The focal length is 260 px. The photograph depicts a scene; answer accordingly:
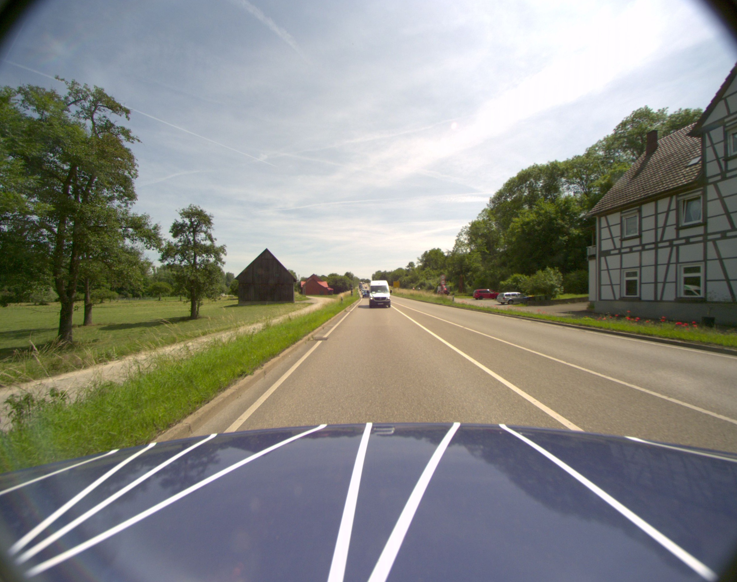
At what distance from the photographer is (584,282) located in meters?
35.1

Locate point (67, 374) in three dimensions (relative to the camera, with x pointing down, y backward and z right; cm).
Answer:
(262, -808, -938)

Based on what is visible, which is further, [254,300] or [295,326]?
[254,300]

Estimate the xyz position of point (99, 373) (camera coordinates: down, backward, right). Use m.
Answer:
(2.70, -8.47, -8.79)

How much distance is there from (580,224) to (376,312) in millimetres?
42296

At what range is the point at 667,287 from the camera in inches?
642

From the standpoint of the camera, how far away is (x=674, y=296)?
15.9m

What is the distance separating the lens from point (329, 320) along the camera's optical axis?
1338 centimetres

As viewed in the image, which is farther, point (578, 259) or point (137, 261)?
point (578, 259)

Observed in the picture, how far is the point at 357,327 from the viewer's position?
11875 mm

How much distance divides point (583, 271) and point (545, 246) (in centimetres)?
948

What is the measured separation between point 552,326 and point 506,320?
2932 millimetres

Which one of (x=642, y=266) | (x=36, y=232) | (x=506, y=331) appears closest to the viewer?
(x=506, y=331)

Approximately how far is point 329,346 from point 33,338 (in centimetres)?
2785

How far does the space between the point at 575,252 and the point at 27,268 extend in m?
56.6

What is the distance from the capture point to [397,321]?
14.4 metres

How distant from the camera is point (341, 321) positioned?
14291 mm

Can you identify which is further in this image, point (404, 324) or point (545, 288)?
point (545, 288)

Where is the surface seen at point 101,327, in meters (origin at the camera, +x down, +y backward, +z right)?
(3.39, -24.00, -24.68)

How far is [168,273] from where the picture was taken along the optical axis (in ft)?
81.6

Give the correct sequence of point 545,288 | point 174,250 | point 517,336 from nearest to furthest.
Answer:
point 517,336 < point 174,250 < point 545,288

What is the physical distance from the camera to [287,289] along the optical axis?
51.3 meters

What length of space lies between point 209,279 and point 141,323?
7.17m
